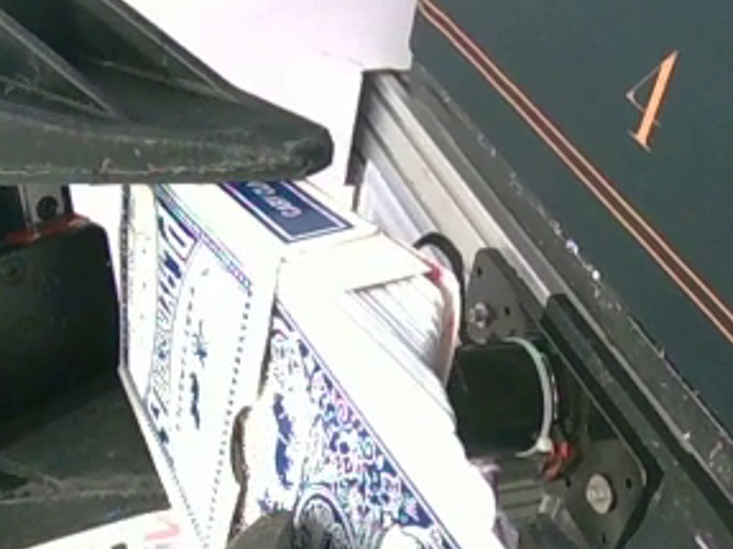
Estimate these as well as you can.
### Could you estimate how far the surface at (532,358) is from the camera? Reply in plain English.
Relative to the camera, the surface at (532,358) sits at a depth of 21.0 inches.

### Is the surface at (307,233) nearer to the camera than the surface at (627,11), or the other way round? Reply in plain English.
Of the surface at (627,11) and the surface at (307,233), the shallower in depth is the surface at (307,233).

### Tell me the distance from the viewpoint to the surface at (65,468). Reply in plain English.
The surface at (65,468) sits 8.4 inches from the camera.

